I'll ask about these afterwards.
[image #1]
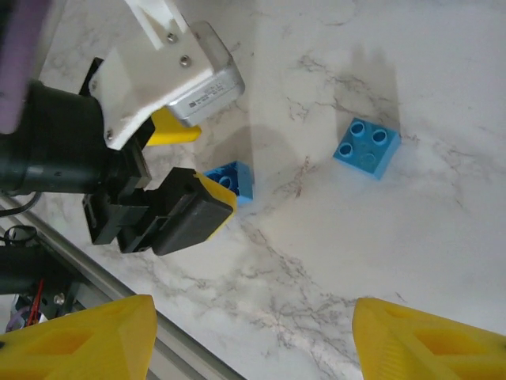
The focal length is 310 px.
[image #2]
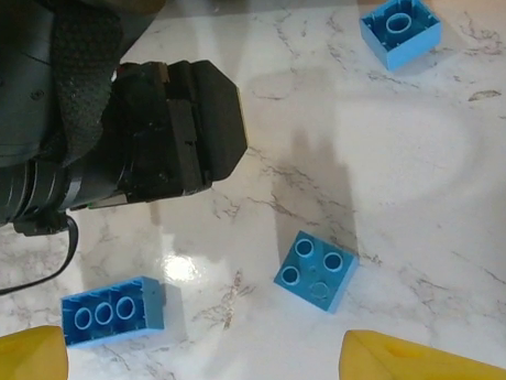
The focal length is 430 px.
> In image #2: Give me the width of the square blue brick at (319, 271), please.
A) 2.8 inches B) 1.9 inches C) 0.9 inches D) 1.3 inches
D
